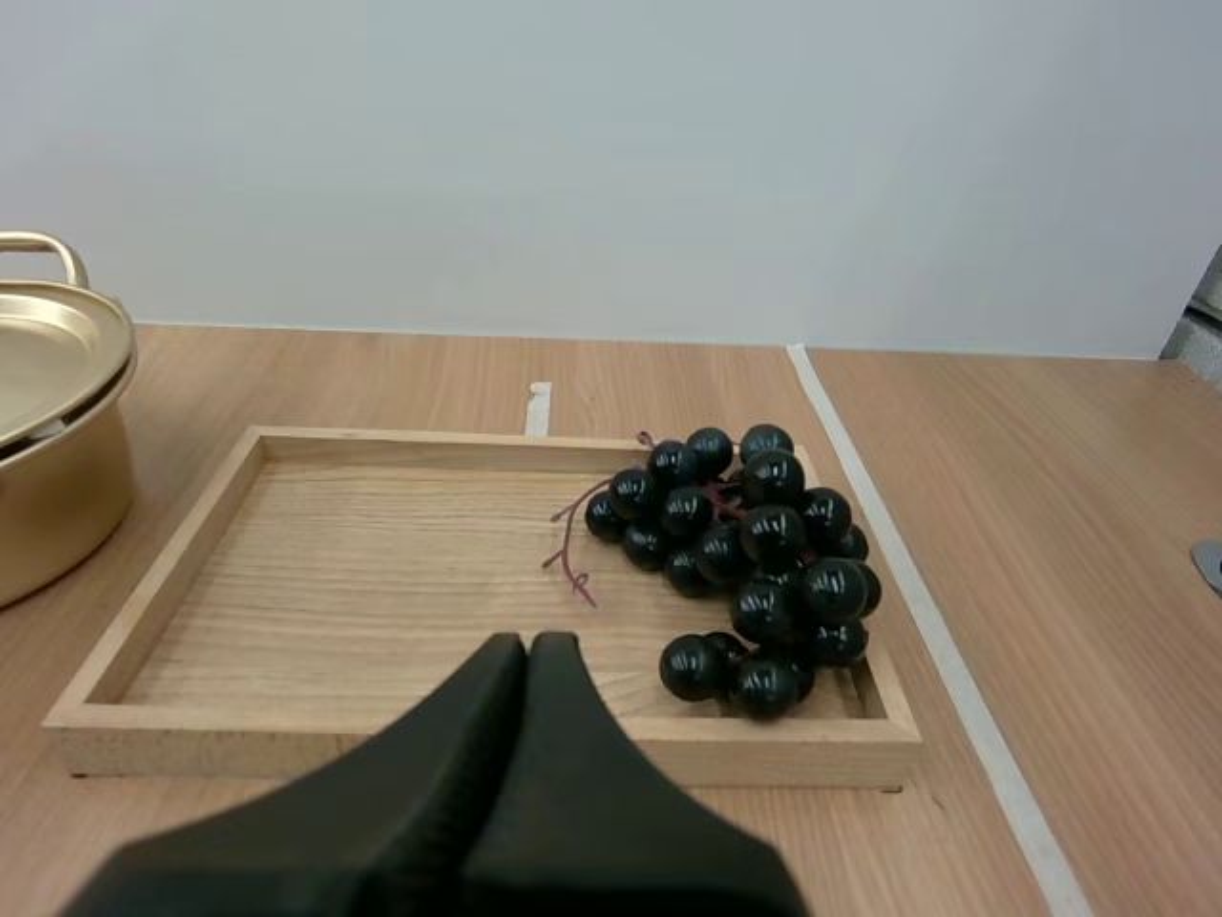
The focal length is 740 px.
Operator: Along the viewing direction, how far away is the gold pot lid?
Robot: 30.4 cm
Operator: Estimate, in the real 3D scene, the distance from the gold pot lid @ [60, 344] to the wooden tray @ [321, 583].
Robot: 15.2 cm
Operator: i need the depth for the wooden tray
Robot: 28.5 cm
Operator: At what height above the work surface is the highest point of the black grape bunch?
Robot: 6.8 cm
